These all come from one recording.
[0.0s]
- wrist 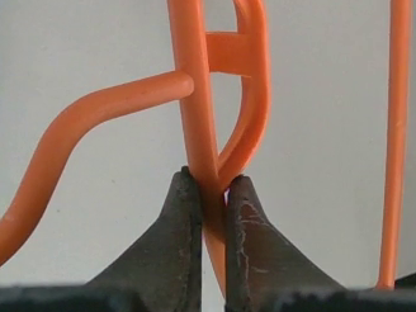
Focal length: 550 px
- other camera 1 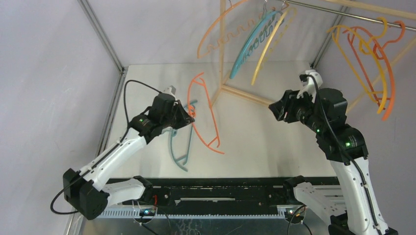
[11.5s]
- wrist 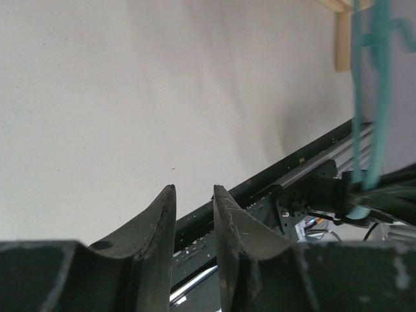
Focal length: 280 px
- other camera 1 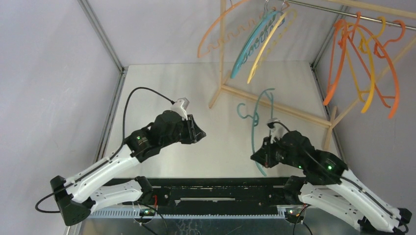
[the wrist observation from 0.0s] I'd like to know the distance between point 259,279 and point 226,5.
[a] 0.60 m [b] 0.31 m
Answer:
b
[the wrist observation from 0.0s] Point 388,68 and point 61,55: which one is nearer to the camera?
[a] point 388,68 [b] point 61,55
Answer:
b
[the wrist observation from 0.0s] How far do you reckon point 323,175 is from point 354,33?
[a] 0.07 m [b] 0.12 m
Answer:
b
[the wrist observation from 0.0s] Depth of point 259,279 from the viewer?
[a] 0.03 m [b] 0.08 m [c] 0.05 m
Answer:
b
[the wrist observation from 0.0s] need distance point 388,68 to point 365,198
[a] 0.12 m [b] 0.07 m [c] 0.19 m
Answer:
a
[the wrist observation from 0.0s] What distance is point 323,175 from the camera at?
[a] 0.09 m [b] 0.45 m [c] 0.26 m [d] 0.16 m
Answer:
b
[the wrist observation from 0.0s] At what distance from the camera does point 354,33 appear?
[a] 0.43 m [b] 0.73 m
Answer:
a
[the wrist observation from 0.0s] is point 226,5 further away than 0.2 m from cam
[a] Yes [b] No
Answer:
a
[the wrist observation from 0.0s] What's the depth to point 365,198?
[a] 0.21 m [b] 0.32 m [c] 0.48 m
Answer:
c
